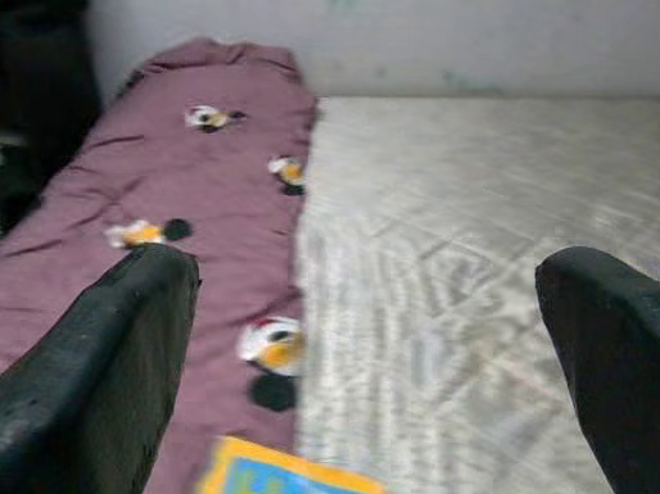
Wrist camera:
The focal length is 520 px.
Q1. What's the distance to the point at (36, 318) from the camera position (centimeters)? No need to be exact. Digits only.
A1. 66

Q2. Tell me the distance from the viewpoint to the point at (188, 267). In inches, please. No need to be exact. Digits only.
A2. 4

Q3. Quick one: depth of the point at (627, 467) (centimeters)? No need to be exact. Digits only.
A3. 8

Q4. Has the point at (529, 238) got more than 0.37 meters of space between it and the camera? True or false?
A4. true

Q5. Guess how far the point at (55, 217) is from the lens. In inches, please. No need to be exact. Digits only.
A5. 34

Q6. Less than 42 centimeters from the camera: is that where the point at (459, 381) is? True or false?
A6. false

